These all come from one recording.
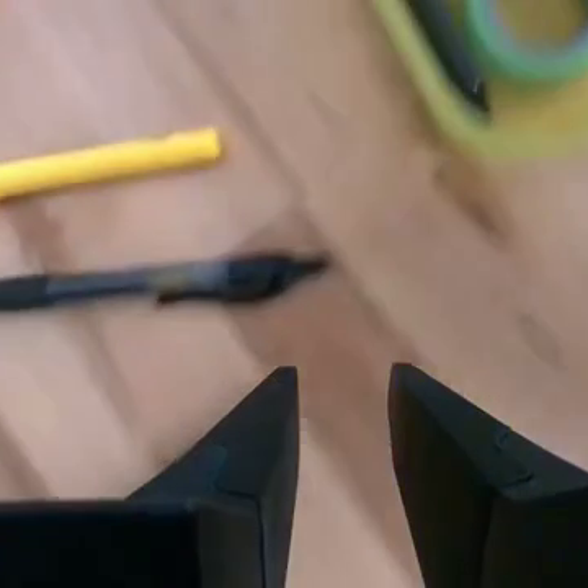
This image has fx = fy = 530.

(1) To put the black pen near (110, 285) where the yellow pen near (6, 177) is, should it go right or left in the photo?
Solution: left
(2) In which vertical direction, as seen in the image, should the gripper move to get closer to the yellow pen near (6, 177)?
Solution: up
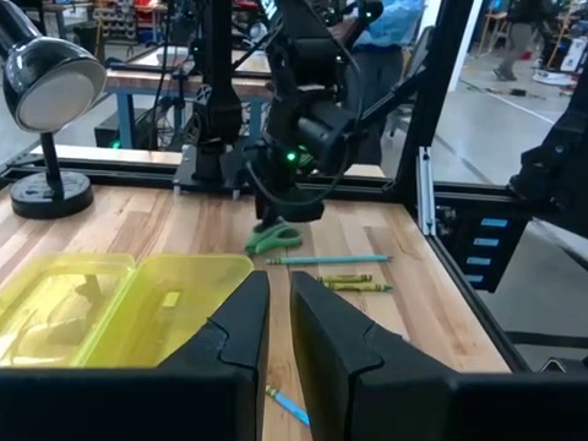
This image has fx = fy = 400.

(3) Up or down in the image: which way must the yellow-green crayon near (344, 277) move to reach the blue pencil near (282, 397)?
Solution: down
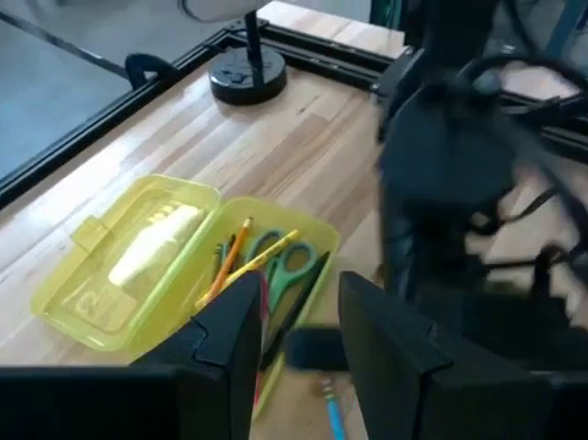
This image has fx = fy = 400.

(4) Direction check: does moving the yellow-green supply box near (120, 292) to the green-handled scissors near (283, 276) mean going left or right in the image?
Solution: right
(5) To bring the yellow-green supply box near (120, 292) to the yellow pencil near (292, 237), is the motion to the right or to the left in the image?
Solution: right
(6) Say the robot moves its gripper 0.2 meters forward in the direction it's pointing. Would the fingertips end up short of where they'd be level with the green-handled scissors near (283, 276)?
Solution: yes
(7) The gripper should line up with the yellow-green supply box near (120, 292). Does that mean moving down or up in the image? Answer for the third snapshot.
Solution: down
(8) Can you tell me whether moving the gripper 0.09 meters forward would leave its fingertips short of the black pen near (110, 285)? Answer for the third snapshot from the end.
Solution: no
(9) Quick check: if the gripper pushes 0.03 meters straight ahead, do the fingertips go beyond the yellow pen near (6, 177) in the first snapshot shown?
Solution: no
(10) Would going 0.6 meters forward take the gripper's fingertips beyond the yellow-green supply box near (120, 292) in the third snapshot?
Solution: yes
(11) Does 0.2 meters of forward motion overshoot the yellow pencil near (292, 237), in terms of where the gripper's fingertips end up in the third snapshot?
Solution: no
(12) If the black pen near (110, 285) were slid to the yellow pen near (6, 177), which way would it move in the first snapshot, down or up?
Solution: up
